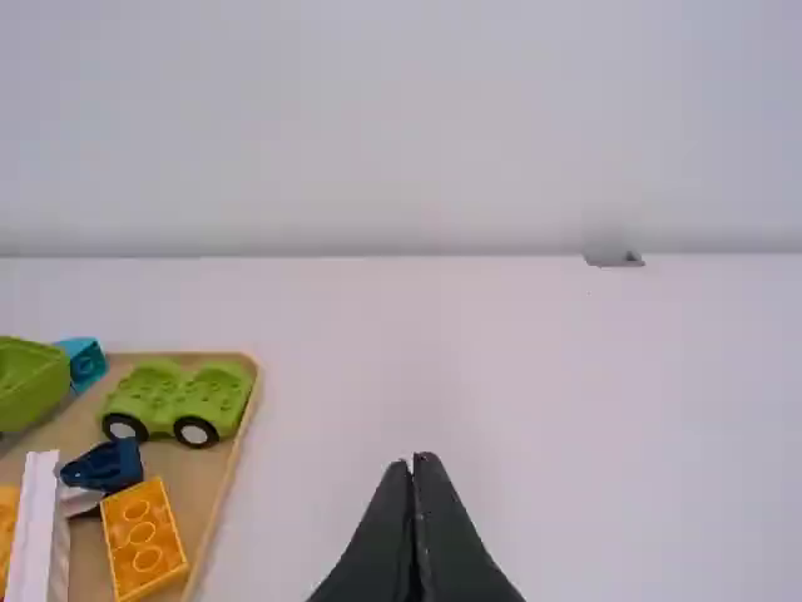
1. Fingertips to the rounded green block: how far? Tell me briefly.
33.6cm away.
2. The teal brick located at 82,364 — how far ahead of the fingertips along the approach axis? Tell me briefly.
24.0cm along the approach axis.
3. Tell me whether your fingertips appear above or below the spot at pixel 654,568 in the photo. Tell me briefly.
The fingertips appear above the spot at pixel 654,568 in the photo.
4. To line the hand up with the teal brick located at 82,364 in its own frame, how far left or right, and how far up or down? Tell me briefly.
Shift 25.0cm left and 12.9cm down.
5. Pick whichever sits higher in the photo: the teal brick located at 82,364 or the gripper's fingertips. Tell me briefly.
In the photo, the teal brick located at 82,364 appears higher than the gripper's fingertips.
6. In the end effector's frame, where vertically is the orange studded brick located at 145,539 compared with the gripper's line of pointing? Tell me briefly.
That's 14.5cm down, gripper frame.
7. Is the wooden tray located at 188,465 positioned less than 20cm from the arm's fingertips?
no
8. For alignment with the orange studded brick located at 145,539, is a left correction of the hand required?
yes
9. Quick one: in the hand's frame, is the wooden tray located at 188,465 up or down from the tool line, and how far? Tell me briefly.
Move 15.9cm down.
